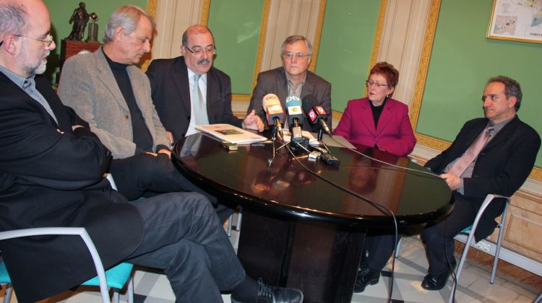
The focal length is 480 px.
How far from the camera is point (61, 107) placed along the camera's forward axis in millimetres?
2111

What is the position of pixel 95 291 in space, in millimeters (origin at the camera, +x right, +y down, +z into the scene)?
(-938, 752, 2547)

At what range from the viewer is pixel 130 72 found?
114 inches

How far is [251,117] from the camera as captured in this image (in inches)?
118

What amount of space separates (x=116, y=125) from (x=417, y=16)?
2.77 m

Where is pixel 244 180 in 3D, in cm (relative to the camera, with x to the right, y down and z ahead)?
(-11, 12, 197)

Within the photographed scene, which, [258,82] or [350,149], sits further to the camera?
[258,82]

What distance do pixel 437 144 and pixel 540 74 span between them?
0.95 m

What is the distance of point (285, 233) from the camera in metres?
2.43

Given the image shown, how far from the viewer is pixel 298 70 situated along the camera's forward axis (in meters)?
3.58

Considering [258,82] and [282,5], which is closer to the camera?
[258,82]

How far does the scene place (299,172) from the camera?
2195 millimetres

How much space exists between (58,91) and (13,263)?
4.15 feet

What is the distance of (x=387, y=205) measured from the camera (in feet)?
6.19

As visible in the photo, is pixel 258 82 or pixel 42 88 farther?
pixel 258 82

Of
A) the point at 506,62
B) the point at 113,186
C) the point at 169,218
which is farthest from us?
the point at 506,62

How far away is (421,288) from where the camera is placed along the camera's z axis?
3.14 meters

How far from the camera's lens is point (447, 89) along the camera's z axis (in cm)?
394

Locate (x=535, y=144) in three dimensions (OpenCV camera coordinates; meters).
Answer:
(1.69, -0.04, 3.05)

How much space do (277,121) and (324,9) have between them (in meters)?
2.79

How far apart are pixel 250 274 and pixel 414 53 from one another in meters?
2.58

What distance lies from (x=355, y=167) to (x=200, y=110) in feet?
4.65

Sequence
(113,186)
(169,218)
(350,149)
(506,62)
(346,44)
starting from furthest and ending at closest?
(346,44) > (506,62) > (350,149) > (113,186) > (169,218)
